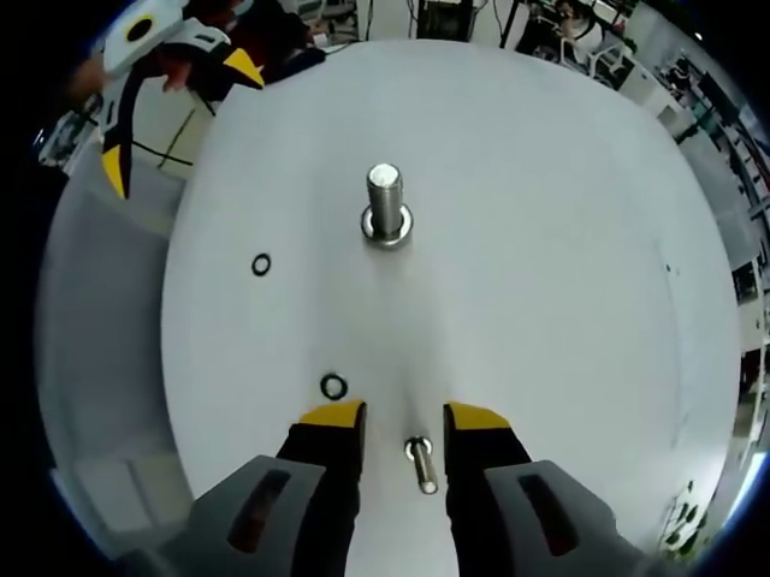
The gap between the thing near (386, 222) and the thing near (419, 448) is 127 millimeters.
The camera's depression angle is 75°.
